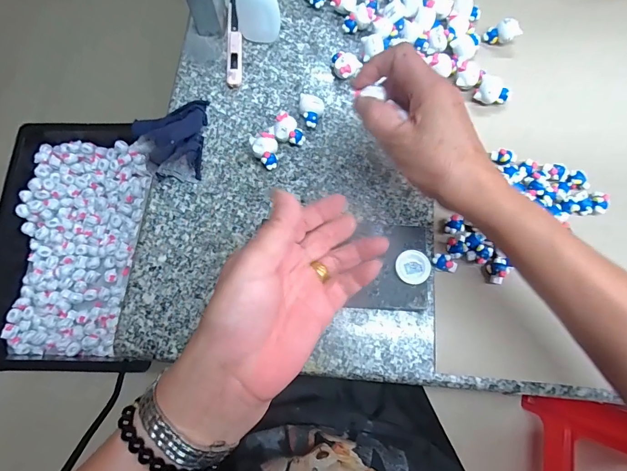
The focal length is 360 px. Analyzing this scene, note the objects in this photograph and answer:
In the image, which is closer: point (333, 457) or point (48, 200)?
point (333, 457)

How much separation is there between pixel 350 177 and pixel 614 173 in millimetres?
267

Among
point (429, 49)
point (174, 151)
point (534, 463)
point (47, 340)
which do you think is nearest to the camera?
point (174, 151)

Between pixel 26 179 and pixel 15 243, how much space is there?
123mm

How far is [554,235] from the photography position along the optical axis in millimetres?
223

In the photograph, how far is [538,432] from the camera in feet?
2.928

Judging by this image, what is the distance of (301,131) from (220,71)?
12.1 cm

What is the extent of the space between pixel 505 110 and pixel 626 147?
0.126 metres

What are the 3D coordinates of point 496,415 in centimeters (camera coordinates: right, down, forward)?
(47.2, 46.2, 92.7)

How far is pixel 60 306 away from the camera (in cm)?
65.2

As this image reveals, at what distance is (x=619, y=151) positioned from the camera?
14.50 inches

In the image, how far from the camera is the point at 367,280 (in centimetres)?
25.2

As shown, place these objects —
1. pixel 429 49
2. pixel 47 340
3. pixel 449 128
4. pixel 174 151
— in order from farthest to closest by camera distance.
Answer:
pixel 47 340 > pixel 429 49 > pixel 174 151 > pixel 449 128

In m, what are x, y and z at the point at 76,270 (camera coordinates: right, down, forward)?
(-0.450, 0.066, 0.684)

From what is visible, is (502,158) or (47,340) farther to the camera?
(47,340)

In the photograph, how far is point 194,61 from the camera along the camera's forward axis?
407mm

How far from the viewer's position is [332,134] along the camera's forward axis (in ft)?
1.228

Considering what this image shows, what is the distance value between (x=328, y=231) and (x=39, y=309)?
0.648 metres

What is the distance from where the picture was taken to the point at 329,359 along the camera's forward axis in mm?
312

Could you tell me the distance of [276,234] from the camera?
21.8cm

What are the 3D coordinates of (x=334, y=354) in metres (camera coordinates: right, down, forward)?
(0.018, 0.103, 0.313)

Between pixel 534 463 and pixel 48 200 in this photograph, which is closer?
pixel 48 200

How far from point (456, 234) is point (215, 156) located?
0.248 meters
